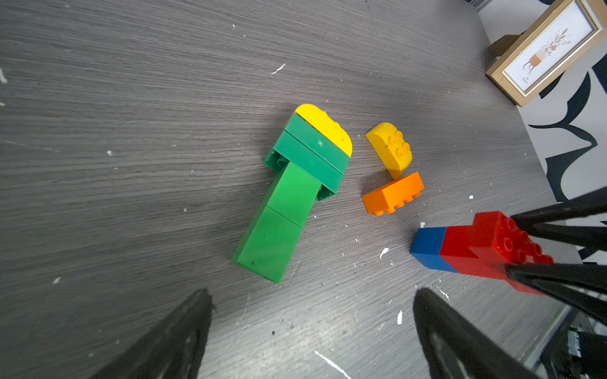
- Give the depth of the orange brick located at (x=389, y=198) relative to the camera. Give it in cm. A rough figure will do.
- 20 centimetres
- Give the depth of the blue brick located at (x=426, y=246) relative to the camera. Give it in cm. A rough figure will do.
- 23 centimetres
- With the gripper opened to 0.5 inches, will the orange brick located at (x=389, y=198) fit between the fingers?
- no
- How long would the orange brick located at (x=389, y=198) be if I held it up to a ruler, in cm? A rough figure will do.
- 7 centimetres
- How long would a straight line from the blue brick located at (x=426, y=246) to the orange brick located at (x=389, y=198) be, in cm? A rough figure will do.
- 7 centimetres
